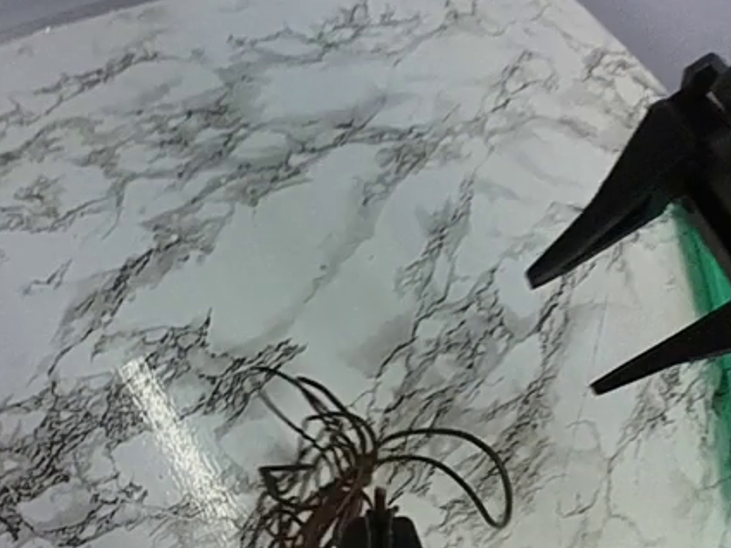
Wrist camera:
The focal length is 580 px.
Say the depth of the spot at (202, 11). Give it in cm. 44.3cm
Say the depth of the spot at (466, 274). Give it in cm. 39.3cm
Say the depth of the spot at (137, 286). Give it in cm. 32.0cm
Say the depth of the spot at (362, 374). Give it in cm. 33.7cm
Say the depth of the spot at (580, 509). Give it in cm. 33.4cm
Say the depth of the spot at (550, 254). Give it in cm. 19.9cm
